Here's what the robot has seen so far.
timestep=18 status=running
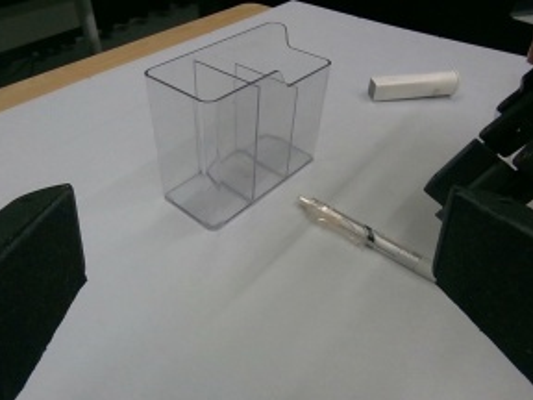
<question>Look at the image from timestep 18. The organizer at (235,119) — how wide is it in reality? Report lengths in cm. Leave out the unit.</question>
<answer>13.4</answer>
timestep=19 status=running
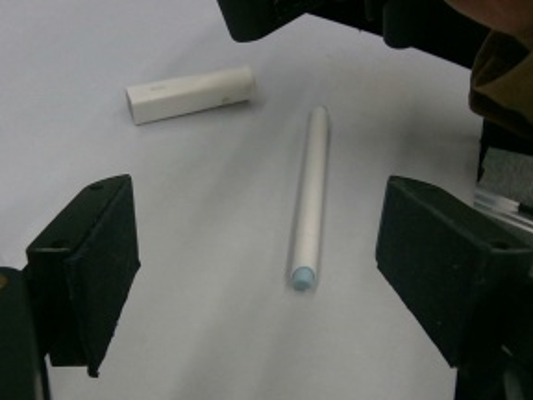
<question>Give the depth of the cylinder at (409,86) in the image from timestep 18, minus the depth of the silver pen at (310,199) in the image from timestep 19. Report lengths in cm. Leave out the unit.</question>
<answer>17.6</answer>
